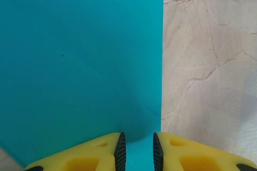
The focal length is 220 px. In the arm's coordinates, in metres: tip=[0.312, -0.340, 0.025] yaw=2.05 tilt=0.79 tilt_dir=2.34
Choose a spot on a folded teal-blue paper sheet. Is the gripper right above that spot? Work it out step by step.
Folded teal-blue paper sheet: at (63, 67)
Where the gripper would land: (129, 137)
Error right in the image ≈ -0.028 m
Error up in the image ≈ 0.038 m
Image right, in the arm's axes = (cos(yaw), sin(yaw)) = (cos(2.05), sin(2.05)) = (-0.461, 0.887)
Image up, in the arm's axes = (-sin(yaw), cos(yaw)) = (-0.887, -0.461)
Move = error right × image right + error up × image up = -0.028 × (-0.461, 0.887) + 0.038 × (-0.887, -0.461) = (-0.021, -0.042) m
Goal = tip + move = (0.312, -0.340) + (-0.021, -0.042) = (0.291, -0.382) m
Length of the move = √((-0.021)² + (-0.042)²) = 0.047 m
Lined up (within 0.02 m)? 0.047 ≥ 0.02, so no
